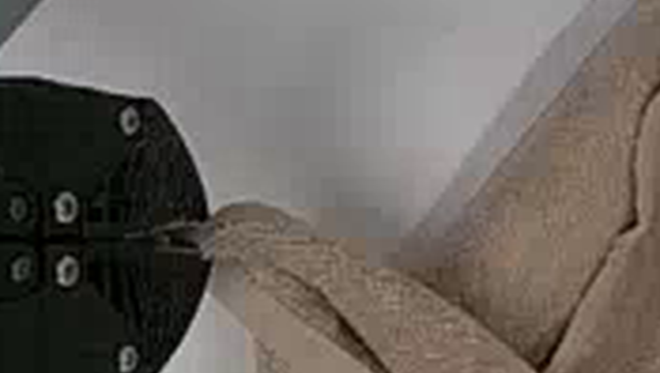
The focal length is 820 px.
depth at the point at (548, 276): 32.1 centimetres
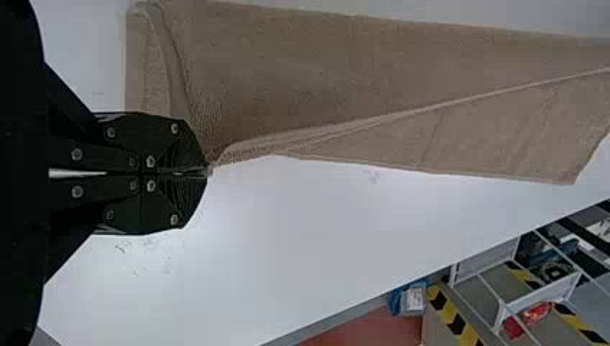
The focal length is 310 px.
depth at the point at (361, 276): 57.2 centimetres
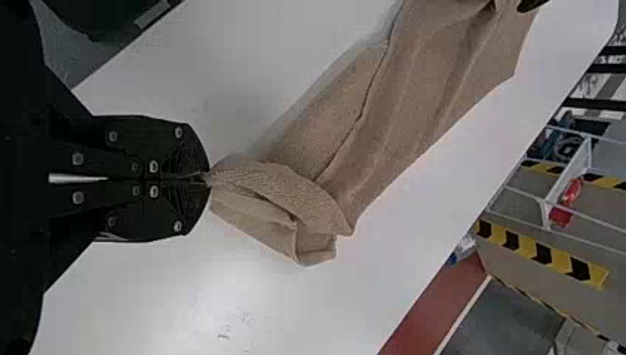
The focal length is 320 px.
depth at the point at (203, 92): 29.6 centimetres
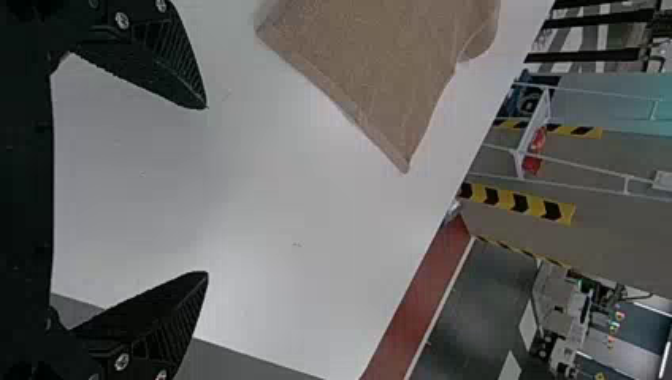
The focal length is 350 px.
depth at the point at (430, 317): 292.3 centimetres
